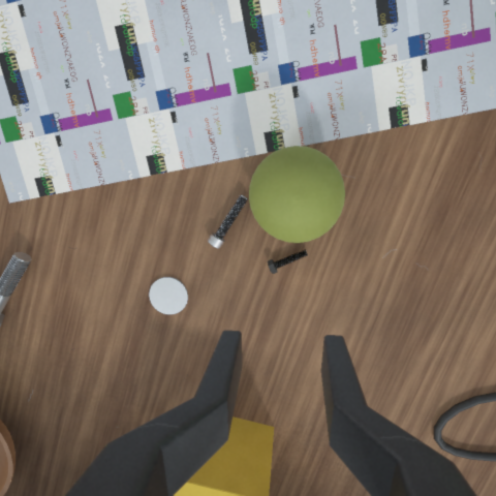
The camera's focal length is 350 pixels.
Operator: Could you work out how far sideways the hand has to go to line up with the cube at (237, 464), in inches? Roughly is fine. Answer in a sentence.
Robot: The lateral shift required before the jaws line up with the cube at (237, 464) is 1in to the left.
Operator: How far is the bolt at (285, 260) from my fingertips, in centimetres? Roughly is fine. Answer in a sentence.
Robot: The distance separating the bolt at (285, 260) from the fingertips is 12cm.
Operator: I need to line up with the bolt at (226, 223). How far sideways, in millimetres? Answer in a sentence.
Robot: The horizontal offset in the image from the tool tip to the bolt at (226, 223) is 36mm to the left.
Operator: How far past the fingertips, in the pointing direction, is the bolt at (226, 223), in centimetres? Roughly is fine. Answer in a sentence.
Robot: To be level with the bolt at (226, 223), the gripper must still advance 12cm.
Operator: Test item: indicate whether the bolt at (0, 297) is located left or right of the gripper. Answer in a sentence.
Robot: With the gripper as reference, the bolt at (0, 297) sits to the left.
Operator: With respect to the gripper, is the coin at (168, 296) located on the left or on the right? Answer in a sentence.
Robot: With the gripper as reference, the coin at (168, 296) sits to the left.
